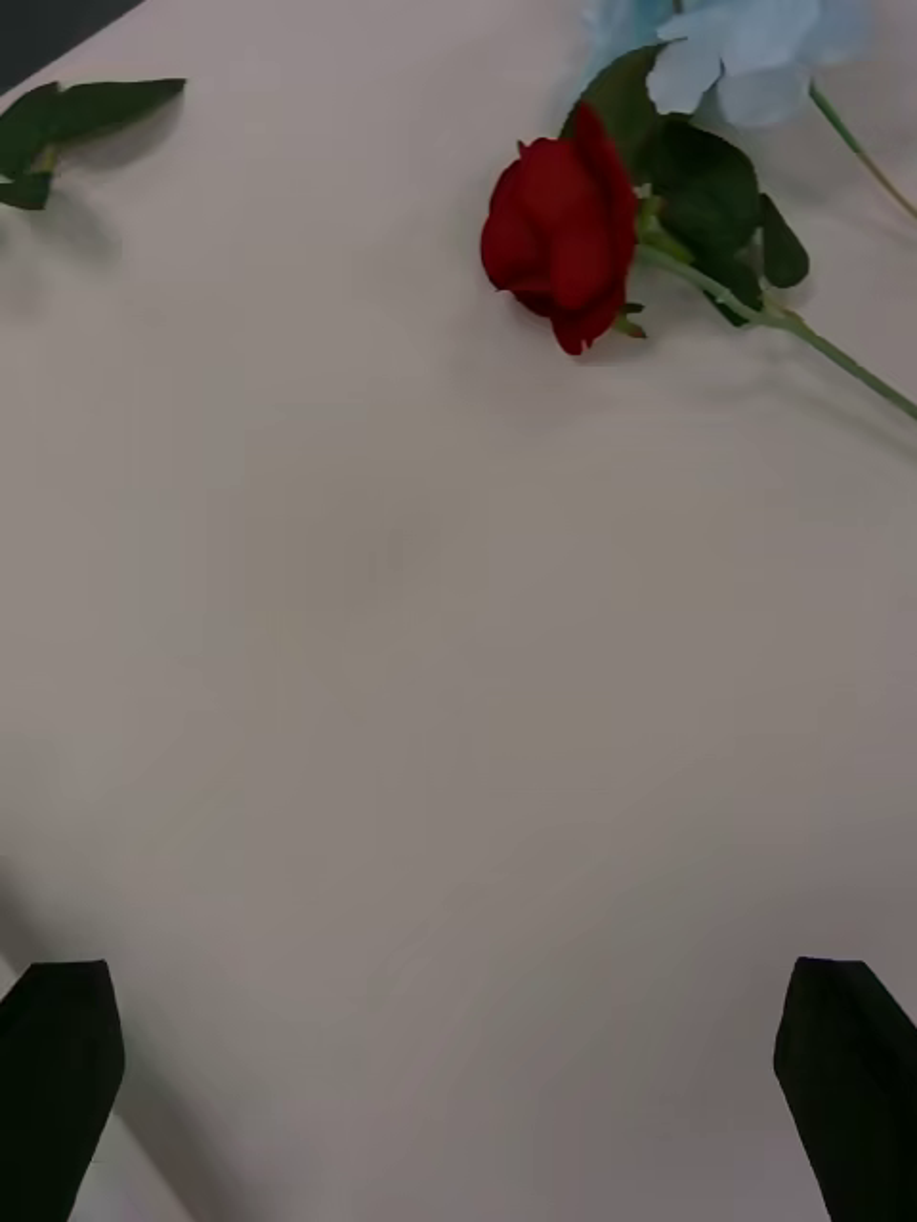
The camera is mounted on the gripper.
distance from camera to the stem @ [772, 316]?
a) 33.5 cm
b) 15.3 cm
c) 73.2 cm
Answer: a
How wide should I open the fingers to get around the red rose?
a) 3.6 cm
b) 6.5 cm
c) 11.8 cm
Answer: b
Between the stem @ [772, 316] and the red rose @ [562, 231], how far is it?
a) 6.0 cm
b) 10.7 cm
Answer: b
